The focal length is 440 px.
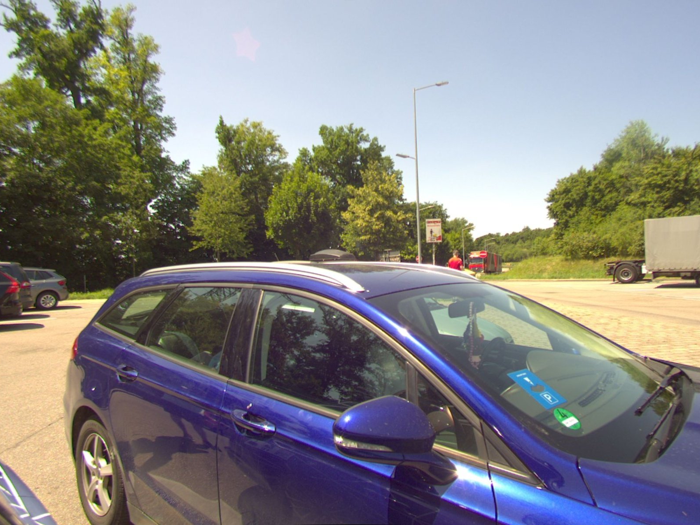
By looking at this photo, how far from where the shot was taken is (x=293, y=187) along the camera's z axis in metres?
35.4

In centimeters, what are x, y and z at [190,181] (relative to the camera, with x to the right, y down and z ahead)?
(-1749, -863, 4804)

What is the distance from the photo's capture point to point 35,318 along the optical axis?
44.9 ft

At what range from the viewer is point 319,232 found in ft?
114

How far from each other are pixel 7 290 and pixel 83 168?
793 inches

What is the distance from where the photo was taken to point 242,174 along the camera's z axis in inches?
1716

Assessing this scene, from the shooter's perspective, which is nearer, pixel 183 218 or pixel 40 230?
pixel 40 230

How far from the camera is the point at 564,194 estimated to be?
154ft

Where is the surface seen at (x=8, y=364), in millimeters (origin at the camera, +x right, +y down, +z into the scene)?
(-5382, 1562, 6915)

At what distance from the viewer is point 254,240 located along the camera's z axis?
50459 mm

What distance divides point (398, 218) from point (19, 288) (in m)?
17.2

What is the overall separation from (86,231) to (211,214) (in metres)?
7.95

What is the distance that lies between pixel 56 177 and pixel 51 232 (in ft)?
10.6

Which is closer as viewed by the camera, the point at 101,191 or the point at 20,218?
the point at 20,218

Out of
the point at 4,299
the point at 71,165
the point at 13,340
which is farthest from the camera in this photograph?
the point at 71,165

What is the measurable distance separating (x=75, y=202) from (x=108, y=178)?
2.60 m

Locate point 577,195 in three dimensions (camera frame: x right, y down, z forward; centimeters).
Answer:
(2394, -686, 4577)

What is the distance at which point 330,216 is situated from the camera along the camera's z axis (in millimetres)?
35724

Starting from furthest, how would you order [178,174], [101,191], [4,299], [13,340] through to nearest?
[178,174]
[101,191]
[4,299]
[13,340]

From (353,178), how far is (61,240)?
49.0 meters

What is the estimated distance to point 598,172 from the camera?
48590 millimetres

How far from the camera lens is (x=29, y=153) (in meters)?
27.3
